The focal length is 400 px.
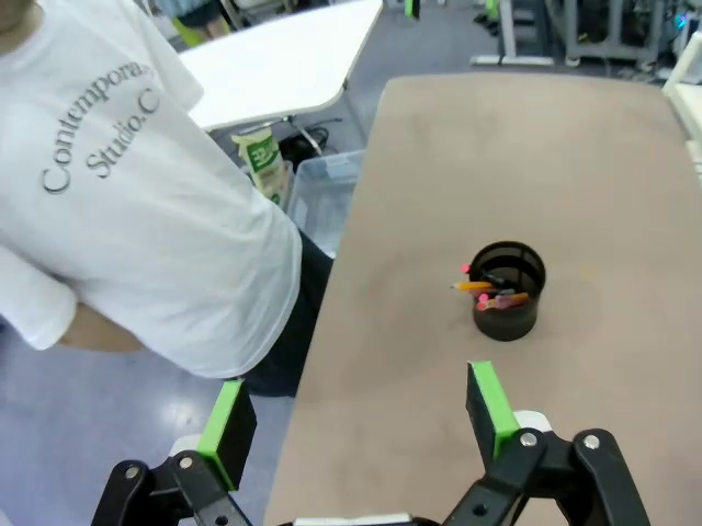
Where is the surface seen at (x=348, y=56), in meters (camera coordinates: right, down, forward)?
(-0.009, -0.539, 0.893)

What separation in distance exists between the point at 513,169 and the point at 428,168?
0.141m

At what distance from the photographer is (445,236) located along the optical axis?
22.13 inches

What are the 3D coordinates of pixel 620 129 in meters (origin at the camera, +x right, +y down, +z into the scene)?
(0.468, -0.249, 0.553)

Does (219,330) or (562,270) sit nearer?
(562,270)

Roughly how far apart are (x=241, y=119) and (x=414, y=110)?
428 millimetres

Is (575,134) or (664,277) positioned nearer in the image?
(664,277)

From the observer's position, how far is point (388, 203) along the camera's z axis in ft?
2.041

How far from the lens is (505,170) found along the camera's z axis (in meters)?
0.586

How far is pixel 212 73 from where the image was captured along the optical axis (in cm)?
111.6

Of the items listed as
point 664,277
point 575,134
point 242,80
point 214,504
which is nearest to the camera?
point 214,504

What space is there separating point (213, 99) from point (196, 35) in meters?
1.795

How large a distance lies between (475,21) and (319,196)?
1890 millimetres

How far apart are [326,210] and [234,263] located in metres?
1.324

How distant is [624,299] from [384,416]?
0.345m

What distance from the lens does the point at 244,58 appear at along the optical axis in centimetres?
109.0

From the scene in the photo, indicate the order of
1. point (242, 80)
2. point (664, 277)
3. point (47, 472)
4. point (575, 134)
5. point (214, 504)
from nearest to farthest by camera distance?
point (214, 504) → point (664, 277) → point (575, 134) → point (242, 80) → point (47, 472)

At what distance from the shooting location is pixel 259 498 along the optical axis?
4.443ft

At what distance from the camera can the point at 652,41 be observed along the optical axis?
1551 millimetres

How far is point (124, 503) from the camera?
0.074 m

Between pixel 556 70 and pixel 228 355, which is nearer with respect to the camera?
pixel 228 355

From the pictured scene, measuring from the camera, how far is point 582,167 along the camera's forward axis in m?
0.543

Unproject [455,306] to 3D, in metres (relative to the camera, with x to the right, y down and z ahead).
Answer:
(0.135, 0.044, 0.506)
